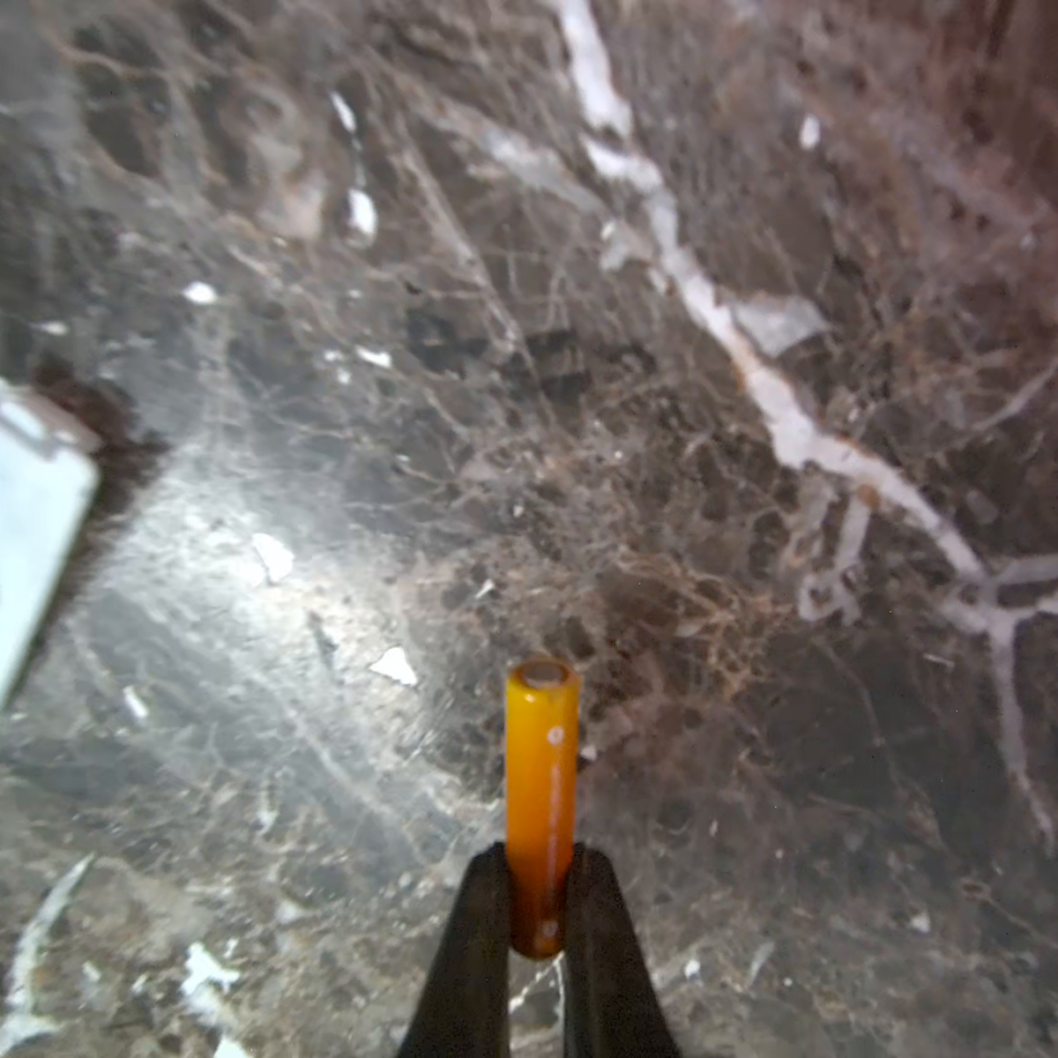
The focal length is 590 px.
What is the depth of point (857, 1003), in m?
0.121
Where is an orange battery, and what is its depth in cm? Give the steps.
Pixel: (540, 681)
Edges: (540, 957), (543, 658)
Size in pixels = √((543 - 540)² + (957 - 658)²) = 299 px
Real size ≈ 4.3 cm
Depth = focal length × real size / size in pixels = 590 × 4.3 / 299 = 8.5 cm
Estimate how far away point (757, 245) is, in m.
0.090
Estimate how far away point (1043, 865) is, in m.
0.112
